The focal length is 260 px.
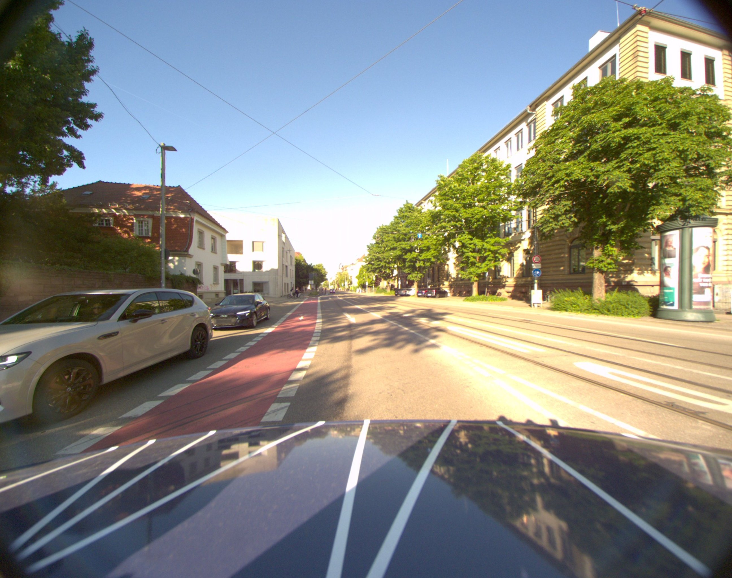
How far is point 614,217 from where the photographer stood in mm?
14694

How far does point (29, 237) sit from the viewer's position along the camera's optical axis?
10235mm

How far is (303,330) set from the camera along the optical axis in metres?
10.4

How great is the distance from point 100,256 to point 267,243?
32446 mm

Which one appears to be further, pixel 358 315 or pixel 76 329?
pixel 358 315

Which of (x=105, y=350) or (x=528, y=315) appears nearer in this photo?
(x=105, y=350)

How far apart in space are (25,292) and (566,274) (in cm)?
3177

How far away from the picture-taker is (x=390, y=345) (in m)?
7.45

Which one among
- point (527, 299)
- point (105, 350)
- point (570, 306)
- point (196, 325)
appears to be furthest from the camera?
point (527, 299)

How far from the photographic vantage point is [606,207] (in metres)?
13.6

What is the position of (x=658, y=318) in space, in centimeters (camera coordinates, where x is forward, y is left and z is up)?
(1178, -1333, -121)

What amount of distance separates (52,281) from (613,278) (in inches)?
1215

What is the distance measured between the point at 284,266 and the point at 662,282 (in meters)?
50.6

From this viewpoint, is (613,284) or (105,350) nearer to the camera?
(105,350)

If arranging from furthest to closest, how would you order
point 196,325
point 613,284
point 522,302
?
1. point 522,302
2. point 613,284
3. point 196,325

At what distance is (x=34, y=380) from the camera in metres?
2.92

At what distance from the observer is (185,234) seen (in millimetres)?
21232

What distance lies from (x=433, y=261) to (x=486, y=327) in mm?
32363

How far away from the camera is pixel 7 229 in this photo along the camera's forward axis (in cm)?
1001

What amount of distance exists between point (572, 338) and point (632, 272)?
15.0 meters

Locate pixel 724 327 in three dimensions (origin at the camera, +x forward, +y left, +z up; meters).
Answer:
(10.23, -14.22, -1.40)

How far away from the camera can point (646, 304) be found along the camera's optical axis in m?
12.8

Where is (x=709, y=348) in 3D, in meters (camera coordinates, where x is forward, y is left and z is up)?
(6.72, -8.96, -1.49)
